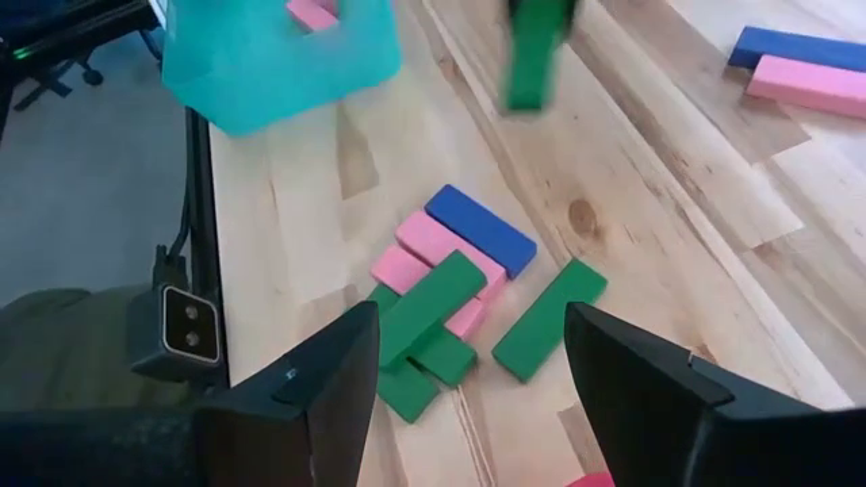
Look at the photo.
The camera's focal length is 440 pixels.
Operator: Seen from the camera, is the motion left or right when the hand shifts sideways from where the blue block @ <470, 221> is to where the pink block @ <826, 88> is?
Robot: right
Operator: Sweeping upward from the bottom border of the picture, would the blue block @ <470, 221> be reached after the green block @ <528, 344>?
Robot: yes
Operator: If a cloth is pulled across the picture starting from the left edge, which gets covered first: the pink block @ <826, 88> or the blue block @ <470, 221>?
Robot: the blue block
